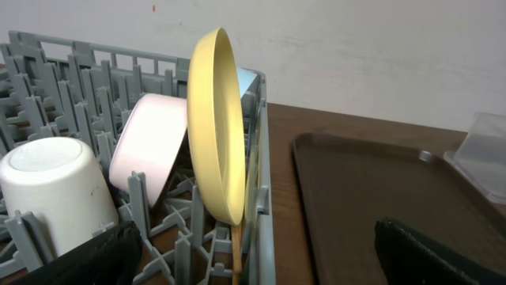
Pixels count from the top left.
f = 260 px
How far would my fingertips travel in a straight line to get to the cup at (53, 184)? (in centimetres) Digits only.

16.8

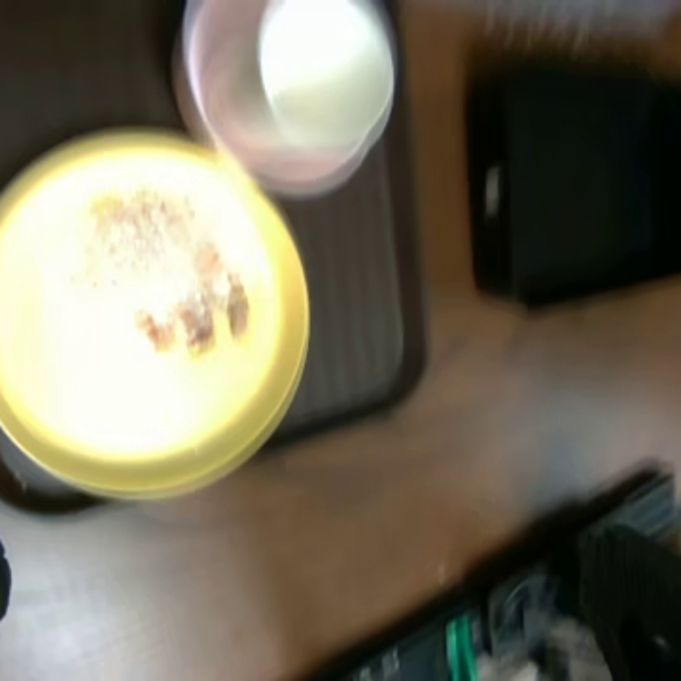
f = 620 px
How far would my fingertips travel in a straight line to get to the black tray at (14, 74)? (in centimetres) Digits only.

28.1

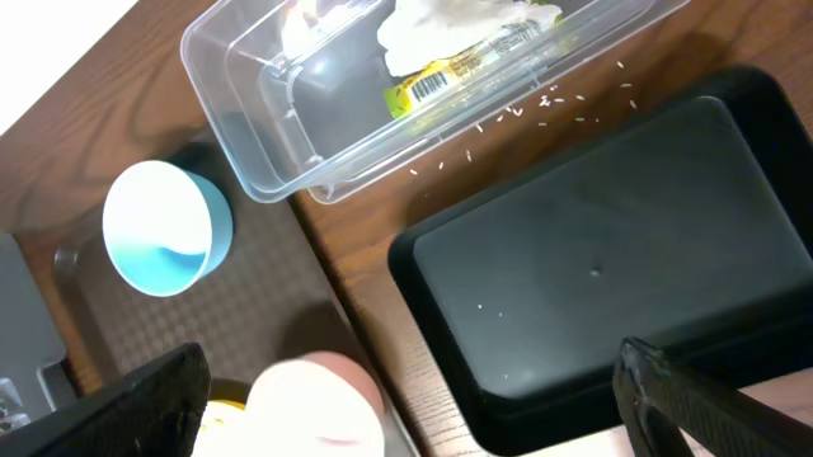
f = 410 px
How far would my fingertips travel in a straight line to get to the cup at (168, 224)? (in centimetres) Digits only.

38.8

